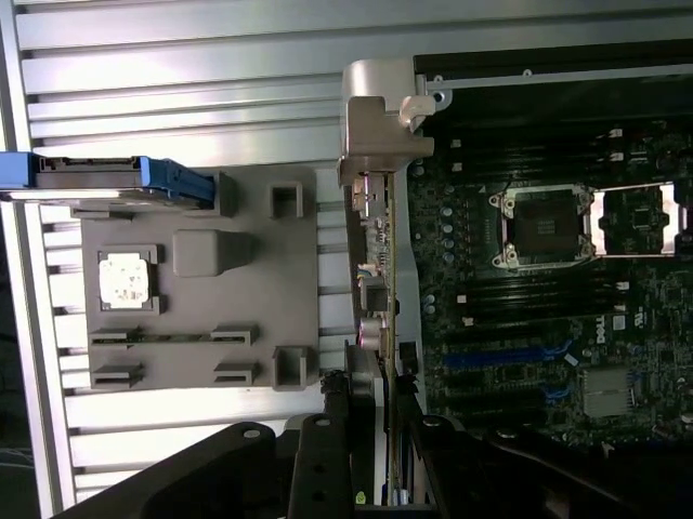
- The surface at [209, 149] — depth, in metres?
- Close to 0.398 meters.
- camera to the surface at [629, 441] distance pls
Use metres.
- It's 0.406 meters away.
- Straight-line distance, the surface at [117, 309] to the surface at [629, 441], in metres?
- About 0.498 meters.
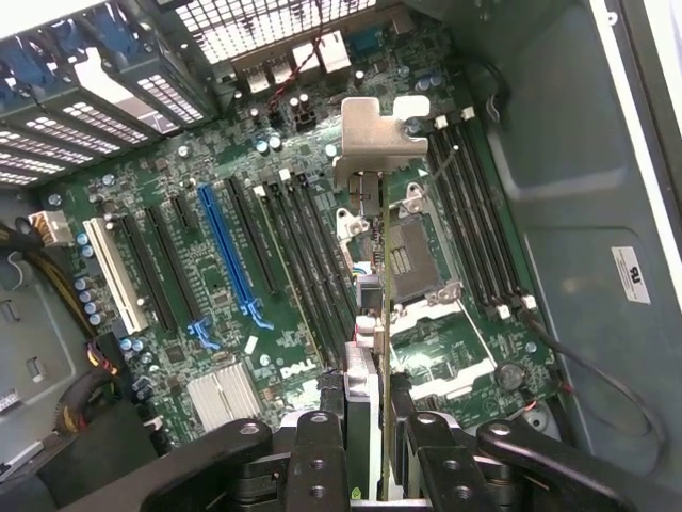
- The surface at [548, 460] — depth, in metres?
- Close to 0.091 meters.
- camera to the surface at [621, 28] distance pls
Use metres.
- It's 0.162 meters away.
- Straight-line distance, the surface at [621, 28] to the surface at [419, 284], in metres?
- About 0.194 meters.
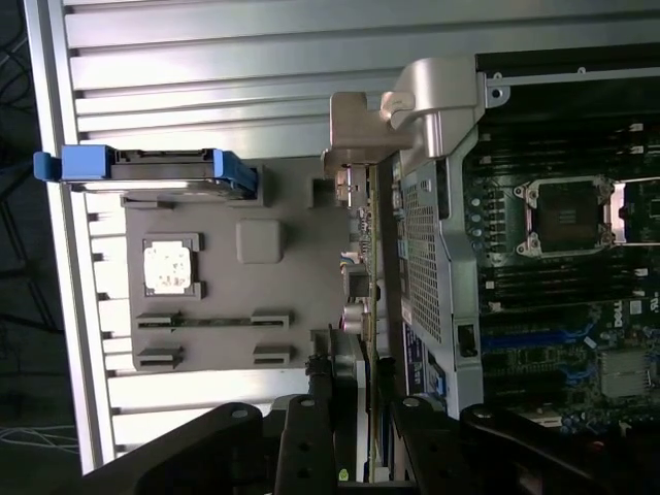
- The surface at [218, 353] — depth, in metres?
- Close to 0.408 meters.
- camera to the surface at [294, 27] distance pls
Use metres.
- It's 0.393 meters away.
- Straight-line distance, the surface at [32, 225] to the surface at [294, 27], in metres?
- About 1.193 meters.
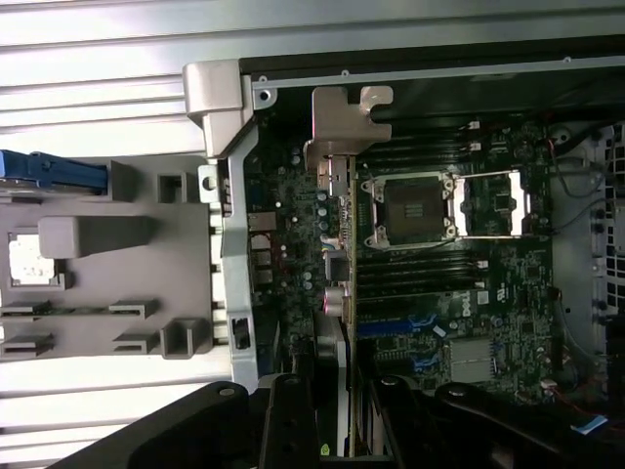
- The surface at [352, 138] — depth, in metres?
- Close to 0.131 meters.
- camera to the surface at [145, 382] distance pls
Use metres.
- It's 0.412 meters away.
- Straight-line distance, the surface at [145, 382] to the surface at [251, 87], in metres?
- About 0.338 meters.
